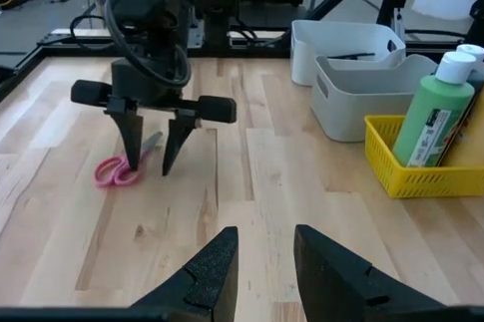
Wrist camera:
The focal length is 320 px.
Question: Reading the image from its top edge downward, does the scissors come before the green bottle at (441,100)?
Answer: no

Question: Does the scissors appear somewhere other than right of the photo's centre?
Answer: yes

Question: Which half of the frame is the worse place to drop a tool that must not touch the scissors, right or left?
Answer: left

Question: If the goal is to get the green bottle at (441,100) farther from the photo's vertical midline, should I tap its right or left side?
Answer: left

